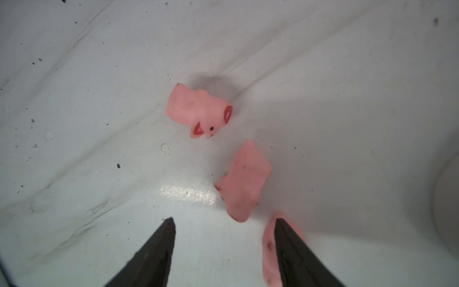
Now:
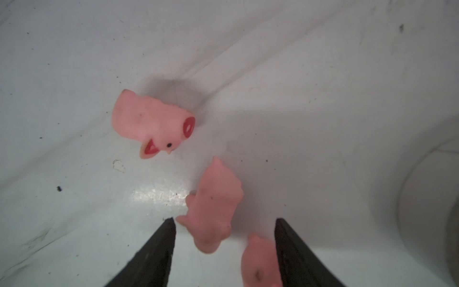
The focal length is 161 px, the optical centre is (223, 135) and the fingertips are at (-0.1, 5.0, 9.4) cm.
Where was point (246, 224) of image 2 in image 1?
[271, 204]
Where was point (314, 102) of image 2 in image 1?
[343, 94]
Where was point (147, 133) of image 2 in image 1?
[196, 117]
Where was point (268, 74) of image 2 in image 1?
[298, 69]
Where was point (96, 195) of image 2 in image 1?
[146, 173]
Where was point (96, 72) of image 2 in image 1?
[152, 71]
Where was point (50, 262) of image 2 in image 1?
[108, 226]
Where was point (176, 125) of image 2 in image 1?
[219, 111]
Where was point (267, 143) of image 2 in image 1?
[296, 132]
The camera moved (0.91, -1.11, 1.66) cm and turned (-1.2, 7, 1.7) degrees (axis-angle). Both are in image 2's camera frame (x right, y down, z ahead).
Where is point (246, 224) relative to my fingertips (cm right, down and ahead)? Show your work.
Match in image 1: (271, 204)
Lens distortion: small
Corrected for the turn = (271, 204) rotated by (1.2, -7, -1.7) degrees = (252, 197)
Parallax in y = 197 - 224 = -27 px
Pixels from centre = 197 - 135 = 62 px
Depth = (focal length × move down - pixels from centre × move ahead) / parallax = (161 × (-1.11) - 62 × 1.66) / (-27) = (-178.71 - 102.92) / (-27) = -281.63 / (-27) = 10.4 cm
Right of the camera ≈ 1.5 cm
Down from the camera ≈ 5.4 cm
Offset = (right, down, depth) - fingertips = (1.5, 5.4, 10.4) - (-0.1, 5.0, 9.4) = (1.6, 0.4, 1.0) cm
Between the fingers? maybe
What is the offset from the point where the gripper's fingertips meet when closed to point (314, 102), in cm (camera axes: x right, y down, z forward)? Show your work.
Match in image 1: (343, 94)
Lens distortion: small
Corrected for the turn = (343, 94) rotated by (1.2, -7, -1.7) degrees = (314, 91)
Parallax in y = 91 - 102 = -11 px
Pixels from centre = 91 - 135 = -44 px
Depth = (focal length × move down - pixels from centre × move ahead) / parallax = (161 × (-1.11) - (-44) × 1.66) / (-11) = (-178.71 - (-73.04)) / (-11) = -105.67 / (-11) = 9.6 cm
Right of the camera = (x - centre x) × depth / focal length = (314 - 223) × 9.6 / 161 = 5.4 cm
Down from the camera = (y - centre y) × depth / focal length = (102 - 135) × 9.6 / 161 = -2.0 cm
Offset = (right, down, depth) - fingertips = (5.4, -2.0, 9.6) - (-0.1, 5.0, 9.4) = (5.5, -7.0, 0.2) cm
Between the fingers? no
